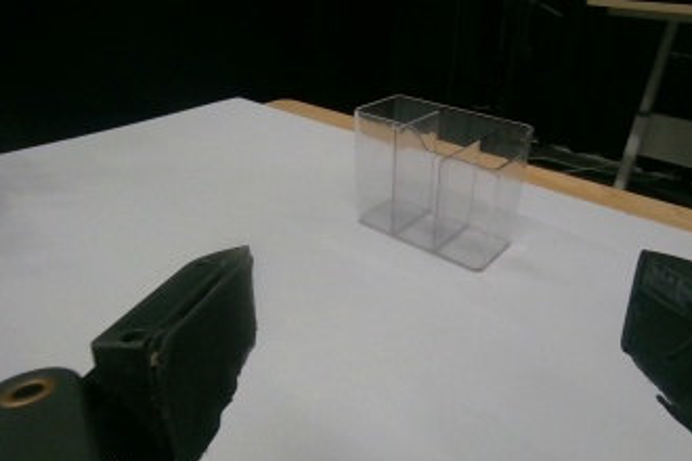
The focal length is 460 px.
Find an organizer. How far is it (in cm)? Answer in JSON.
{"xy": [428, 193], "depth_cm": 34.5}
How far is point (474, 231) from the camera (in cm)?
33.5
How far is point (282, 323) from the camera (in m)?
0.300
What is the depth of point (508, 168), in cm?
31.6
